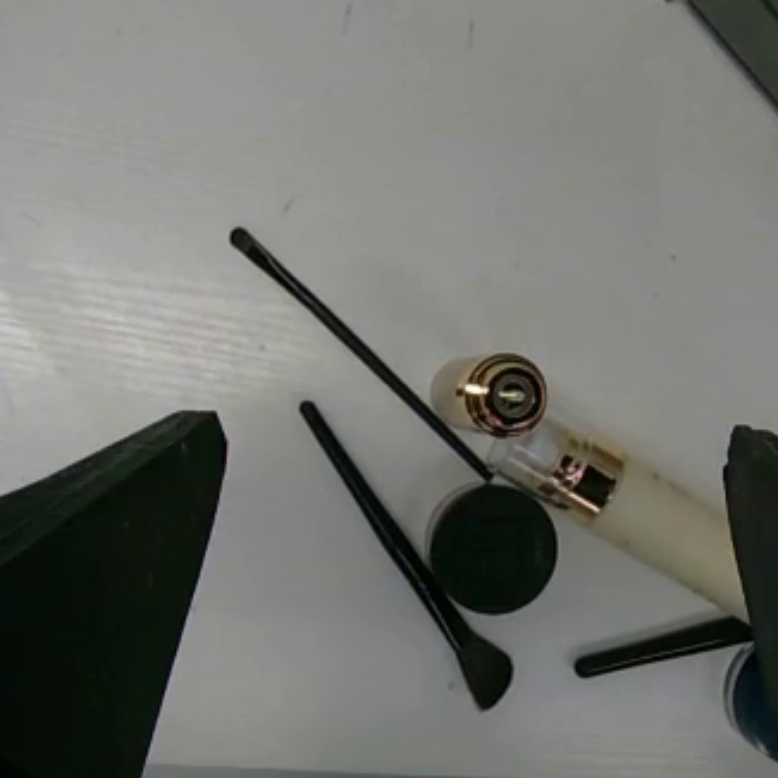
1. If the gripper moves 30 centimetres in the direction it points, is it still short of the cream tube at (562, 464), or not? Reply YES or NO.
NO
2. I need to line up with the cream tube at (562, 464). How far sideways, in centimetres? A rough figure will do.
right by 3 centimetres
